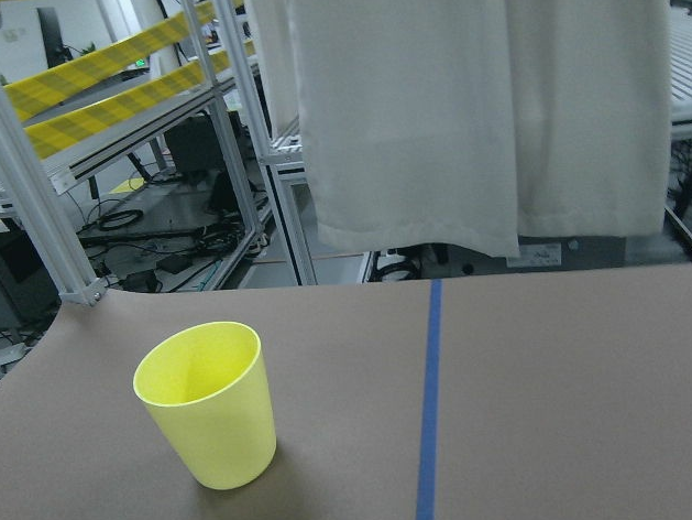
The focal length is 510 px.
yellow cup pixel	(x=209, y=403)
the spot at (x=145, y=463)-the spot at (x=340, y=141) closer to camera	The spot at (x=145, y=463).
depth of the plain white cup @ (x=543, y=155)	Not in view.
